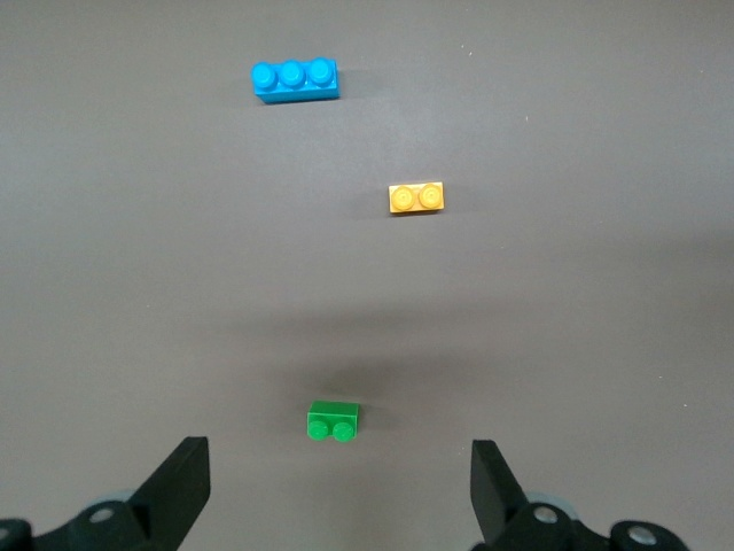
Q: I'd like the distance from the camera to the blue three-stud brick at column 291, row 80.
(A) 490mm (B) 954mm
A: (A) 490mm
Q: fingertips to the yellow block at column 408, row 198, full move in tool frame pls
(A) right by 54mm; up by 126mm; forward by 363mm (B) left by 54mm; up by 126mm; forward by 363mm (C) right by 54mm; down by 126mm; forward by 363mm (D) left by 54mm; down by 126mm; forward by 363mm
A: (A) right by 54mm; up by 126mm; forward by 363mm
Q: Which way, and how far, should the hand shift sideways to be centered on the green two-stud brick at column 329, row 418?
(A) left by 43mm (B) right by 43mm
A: (A) left by 43mm
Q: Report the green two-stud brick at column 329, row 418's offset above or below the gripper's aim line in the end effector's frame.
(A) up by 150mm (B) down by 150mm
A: (B) down by 150mm
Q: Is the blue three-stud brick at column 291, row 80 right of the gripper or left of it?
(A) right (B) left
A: (B) left
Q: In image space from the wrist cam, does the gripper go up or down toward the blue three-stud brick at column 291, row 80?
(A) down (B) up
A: (B) up
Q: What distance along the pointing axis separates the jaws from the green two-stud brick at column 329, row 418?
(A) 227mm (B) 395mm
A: (B) 395mm
